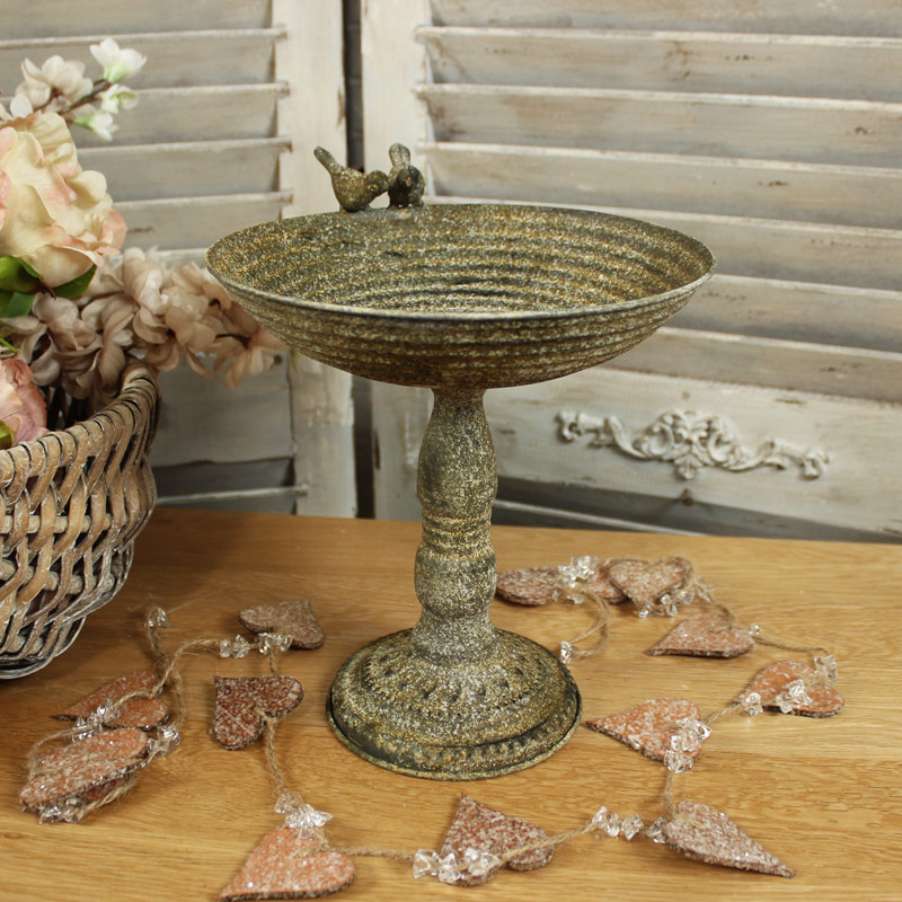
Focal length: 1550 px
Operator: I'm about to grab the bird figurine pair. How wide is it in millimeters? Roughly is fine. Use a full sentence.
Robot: From the image, the width of the bird figurine pair is estimated at 49 mm.
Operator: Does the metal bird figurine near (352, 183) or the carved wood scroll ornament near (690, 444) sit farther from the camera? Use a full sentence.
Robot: In this photo, of the metal bird figurine near (352, 183) and the carved wood scroll ornament near (690, 444), the more distant one is the carved wood scroll ornament.
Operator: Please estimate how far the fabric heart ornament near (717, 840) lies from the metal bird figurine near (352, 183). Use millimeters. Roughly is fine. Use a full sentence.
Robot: A string stretched from the fabric heart ornament near (717, 840) to the metal bird figurine near (352, 183) would measure 362 mm.
